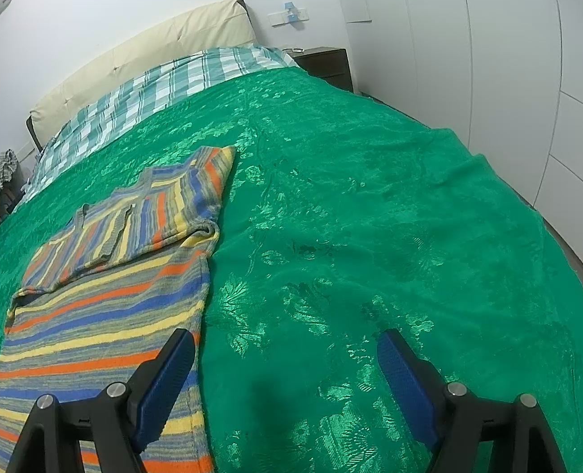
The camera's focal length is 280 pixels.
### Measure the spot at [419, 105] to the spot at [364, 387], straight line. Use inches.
54

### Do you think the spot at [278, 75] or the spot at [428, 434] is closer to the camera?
spot at [428, 434]

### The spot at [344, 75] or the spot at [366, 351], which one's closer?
spot at [366, 351]

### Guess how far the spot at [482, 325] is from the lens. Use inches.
5

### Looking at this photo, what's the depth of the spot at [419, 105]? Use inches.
44

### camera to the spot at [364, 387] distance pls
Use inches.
5

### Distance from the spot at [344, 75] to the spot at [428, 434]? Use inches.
65

